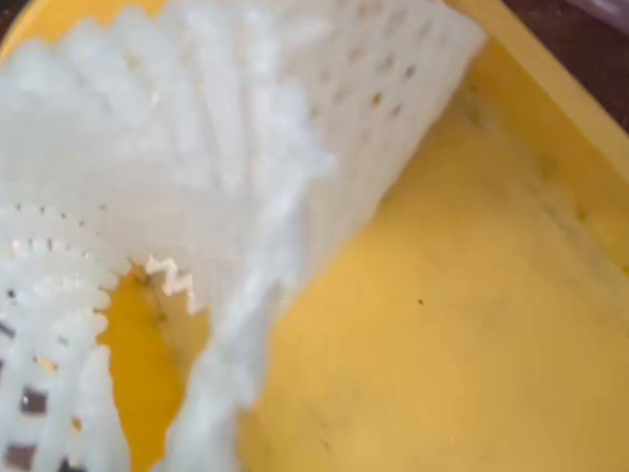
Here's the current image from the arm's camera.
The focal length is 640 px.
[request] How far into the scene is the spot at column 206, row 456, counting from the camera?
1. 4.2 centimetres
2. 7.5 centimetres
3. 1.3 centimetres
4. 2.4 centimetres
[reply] 2
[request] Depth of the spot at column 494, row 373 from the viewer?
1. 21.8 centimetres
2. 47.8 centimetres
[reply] 1
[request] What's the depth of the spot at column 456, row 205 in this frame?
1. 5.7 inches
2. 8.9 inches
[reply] 2
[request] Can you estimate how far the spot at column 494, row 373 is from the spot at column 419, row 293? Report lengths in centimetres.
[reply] 2.9 centimetres
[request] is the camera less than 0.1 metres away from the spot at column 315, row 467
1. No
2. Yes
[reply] 1
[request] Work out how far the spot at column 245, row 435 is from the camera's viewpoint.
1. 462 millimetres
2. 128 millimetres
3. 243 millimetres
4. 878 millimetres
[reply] 3
